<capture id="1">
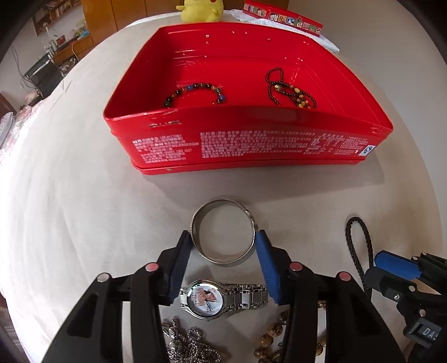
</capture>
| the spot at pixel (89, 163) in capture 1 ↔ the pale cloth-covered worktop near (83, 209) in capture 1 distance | 5.0 cm. |
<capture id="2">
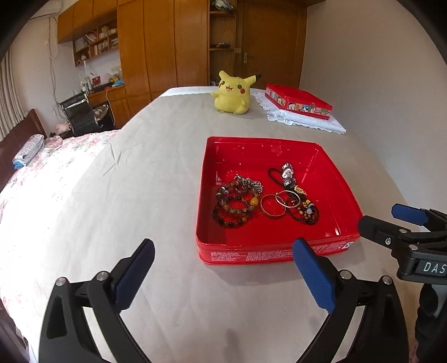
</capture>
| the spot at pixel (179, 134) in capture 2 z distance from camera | 46.6 cm. |
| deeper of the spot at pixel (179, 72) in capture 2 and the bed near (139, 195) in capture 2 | The spot at pixel (179, 72) in capture 2. |
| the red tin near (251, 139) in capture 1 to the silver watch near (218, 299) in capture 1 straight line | 10.9 cm. |
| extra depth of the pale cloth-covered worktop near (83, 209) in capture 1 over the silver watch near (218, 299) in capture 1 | 2.3 cm. |
